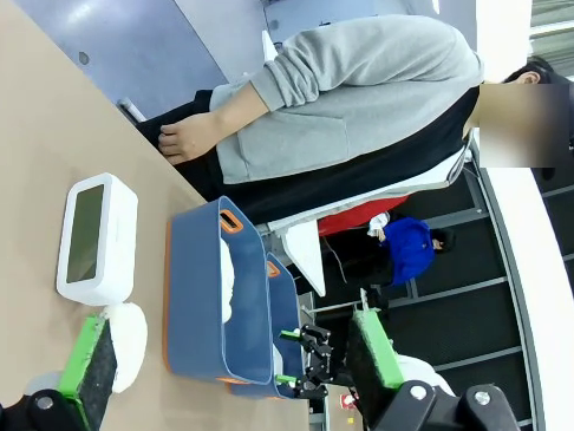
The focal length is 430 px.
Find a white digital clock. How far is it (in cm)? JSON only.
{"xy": [98, 237], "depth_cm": 41.5}
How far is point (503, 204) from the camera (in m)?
4.26
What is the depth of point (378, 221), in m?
3.21
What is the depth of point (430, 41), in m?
0.70
